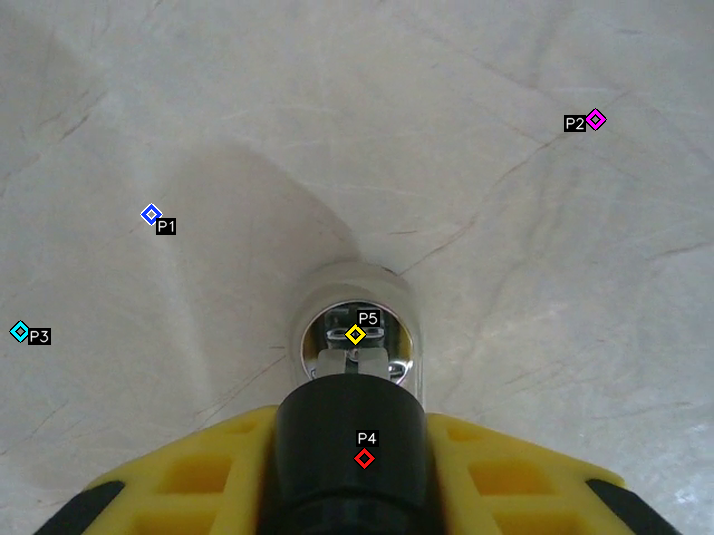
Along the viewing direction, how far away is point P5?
11 cm.
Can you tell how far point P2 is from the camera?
11 cm.
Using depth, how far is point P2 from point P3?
16 cm.
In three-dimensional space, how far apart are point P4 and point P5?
5 cm.
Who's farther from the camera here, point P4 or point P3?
Point P3.
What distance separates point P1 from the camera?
11 cm.
